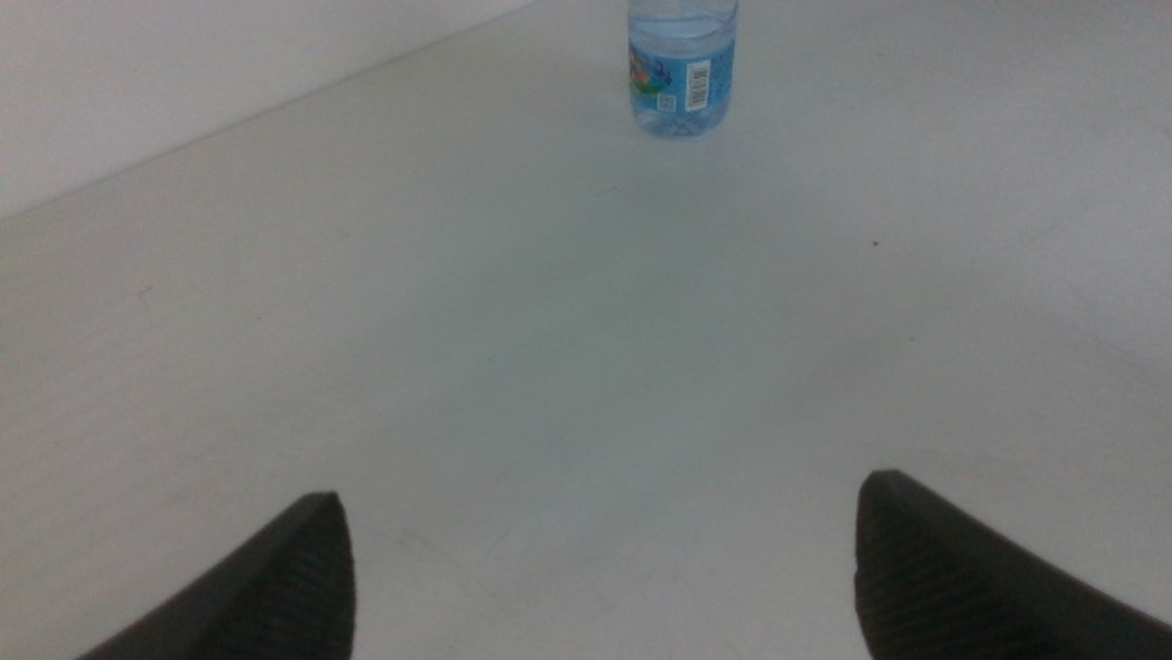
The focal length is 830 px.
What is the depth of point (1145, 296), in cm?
42.8
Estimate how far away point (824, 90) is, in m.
0.568
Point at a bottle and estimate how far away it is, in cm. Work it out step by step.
Pixel: (682, 30)
Edges: (630, 68), (731, 68)
Size in the image = 731 − 630 = 101 px
True size ≈ 6.2 cm
Distance = focal length × true size ÷ size in the image = 830 × 6.2 ÷ 101 = 51.0 cm
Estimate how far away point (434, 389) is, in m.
0.433
